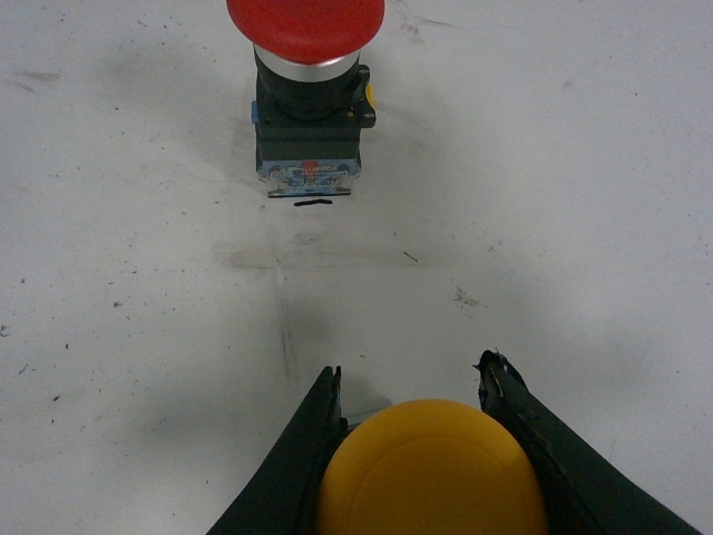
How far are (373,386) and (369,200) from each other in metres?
0.071

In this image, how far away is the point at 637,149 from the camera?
0.197 m

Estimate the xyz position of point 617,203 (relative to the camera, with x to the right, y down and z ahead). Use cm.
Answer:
(11.0, -2.9, 18.6)

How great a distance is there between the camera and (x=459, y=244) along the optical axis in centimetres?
17.1

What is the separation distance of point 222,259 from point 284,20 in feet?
0.274

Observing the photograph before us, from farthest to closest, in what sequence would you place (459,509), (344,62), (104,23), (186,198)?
(104,23)
(186,198)
(344,62)
(459,509)

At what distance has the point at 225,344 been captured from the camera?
5.86 inches

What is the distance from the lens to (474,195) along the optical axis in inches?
7.04

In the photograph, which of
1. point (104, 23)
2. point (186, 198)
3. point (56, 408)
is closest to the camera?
point (56, 408)

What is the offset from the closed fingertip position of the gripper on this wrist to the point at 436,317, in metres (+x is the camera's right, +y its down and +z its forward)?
(0.020, -0.007, 0.059)

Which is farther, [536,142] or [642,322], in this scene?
[536,142]

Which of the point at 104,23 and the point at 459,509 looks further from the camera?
the point at 104,23

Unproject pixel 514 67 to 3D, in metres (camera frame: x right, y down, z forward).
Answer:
(0.073, -0.096, 0.205)

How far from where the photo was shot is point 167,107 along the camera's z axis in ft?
0.582

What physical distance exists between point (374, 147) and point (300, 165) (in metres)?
0.044

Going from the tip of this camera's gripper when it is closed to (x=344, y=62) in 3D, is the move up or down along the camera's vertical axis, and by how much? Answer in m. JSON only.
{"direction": "up", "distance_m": 0.076}

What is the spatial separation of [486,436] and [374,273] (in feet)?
0.313

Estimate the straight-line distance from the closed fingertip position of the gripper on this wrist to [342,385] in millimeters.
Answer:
52

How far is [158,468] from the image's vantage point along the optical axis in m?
0.134

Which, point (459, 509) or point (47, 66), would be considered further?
point (47, 66)

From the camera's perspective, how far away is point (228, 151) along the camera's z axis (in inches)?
6.84

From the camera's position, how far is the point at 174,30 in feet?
0.626

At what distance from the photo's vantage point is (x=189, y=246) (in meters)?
0.159

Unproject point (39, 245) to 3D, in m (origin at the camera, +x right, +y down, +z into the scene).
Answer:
(-0.111, -0.009, 0.153)

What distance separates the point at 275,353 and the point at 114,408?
0.053 metres

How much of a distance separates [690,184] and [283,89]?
18.2cm

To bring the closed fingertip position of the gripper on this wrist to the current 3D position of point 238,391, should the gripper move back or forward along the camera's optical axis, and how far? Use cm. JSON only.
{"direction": "forward", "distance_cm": 4.4}
